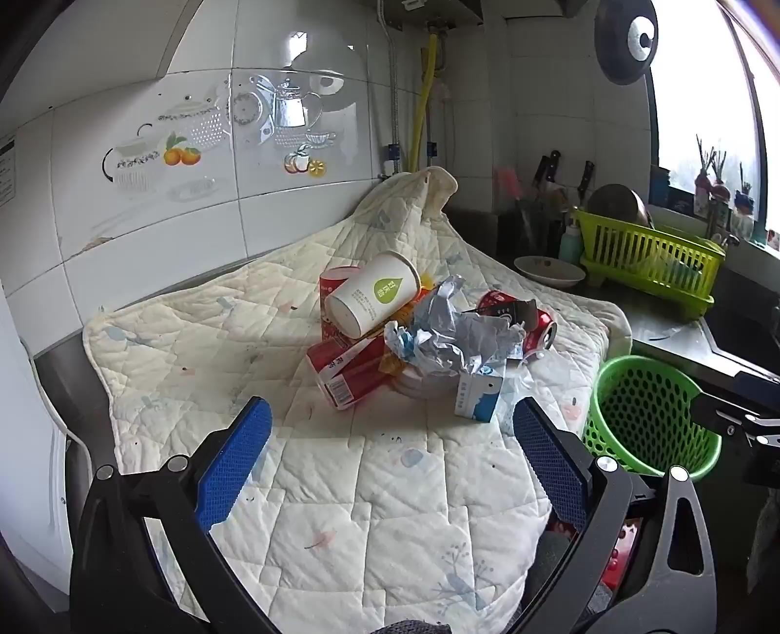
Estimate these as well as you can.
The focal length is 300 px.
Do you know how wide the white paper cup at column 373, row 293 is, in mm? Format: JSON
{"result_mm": 61}
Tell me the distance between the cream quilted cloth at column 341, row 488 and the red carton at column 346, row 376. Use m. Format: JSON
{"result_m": 0.110}
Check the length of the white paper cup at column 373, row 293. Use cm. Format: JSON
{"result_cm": 10.2}
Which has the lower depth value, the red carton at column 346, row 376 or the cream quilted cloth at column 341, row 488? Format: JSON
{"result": "cream quilted cloth"}
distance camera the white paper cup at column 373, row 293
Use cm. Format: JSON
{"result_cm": 29.1}
